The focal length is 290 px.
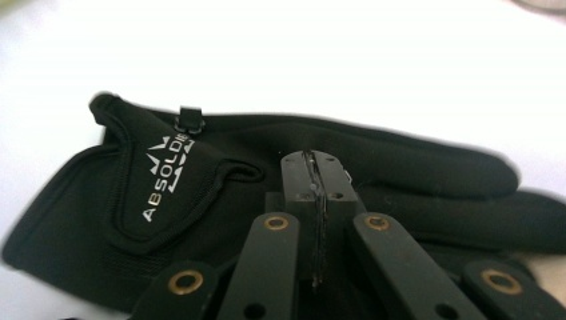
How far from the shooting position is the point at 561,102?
19.7 centimetres

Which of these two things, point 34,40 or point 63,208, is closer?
point 63,208

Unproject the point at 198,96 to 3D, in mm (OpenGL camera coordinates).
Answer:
(-53, 40, -182)

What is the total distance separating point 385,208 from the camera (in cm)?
15.2

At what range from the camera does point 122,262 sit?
0.11 metres

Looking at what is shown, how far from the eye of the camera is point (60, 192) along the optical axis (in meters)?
0.14

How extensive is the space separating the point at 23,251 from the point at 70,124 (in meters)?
0.08

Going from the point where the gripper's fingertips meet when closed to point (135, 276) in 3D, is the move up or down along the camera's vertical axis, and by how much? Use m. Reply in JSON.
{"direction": "down", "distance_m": 0.038}

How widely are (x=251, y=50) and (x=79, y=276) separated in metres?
0.16

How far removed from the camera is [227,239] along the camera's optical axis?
0.427ft

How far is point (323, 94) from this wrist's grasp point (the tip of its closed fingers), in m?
0.09

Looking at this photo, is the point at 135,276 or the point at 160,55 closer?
the point at 135,276

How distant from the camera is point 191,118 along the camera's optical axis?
17.2 centimetres

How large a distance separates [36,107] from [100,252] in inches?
4.50

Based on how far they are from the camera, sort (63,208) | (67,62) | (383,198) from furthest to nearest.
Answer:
1. (67,62)
2. (383,198)
3. (63,208)

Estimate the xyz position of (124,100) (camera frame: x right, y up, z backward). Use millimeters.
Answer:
(-92, 35, -169)

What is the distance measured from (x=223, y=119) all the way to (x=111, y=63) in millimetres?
89

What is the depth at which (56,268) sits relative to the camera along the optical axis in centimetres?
11.1

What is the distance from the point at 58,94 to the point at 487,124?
0.27 m

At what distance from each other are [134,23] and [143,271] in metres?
0.18

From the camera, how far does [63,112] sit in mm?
170

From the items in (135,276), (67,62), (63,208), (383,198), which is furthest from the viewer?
(67,62)

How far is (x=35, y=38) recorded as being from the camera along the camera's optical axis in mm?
197

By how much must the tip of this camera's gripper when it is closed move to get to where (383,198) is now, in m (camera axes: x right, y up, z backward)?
(0.047, -0.014, -0.046)

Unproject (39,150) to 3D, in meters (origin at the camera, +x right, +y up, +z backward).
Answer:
(-0.133, 0.005, -0.158)

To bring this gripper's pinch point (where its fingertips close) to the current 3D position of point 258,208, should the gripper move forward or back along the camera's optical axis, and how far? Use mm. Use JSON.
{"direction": "forward", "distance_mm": 31}
